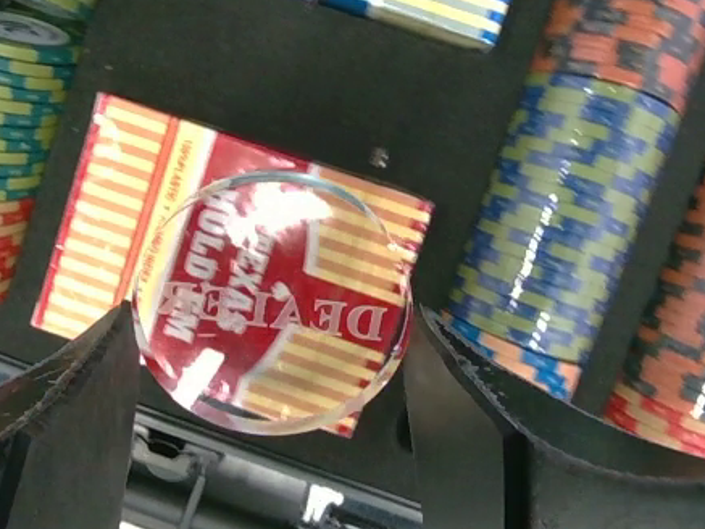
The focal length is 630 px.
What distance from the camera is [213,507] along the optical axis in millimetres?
213

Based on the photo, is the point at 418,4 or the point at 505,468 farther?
the point at 418,4

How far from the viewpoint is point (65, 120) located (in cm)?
16.4

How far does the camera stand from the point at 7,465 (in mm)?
67

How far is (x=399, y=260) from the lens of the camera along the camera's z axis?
0.537 ft

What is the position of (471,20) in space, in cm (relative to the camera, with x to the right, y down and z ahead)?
(3.0, -6.1, 15.7)

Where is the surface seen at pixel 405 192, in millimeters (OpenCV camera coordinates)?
(13, -19, 164)

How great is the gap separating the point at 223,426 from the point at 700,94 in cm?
14.9

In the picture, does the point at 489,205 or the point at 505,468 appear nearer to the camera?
the point at 505,468

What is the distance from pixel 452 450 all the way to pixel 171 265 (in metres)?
0.085

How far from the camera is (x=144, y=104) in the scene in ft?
0.533

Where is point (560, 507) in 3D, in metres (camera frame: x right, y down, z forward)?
(0.021, 0.025, 0.068)

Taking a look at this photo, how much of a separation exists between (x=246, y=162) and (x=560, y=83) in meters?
0.080

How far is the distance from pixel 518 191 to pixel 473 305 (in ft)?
0.101

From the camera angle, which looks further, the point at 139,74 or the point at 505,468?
the point at 139,74

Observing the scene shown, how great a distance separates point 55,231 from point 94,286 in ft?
0.069

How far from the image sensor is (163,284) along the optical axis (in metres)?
0.157

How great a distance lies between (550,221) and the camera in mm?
157

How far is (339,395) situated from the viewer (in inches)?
6.51

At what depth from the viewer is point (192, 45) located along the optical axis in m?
0.163
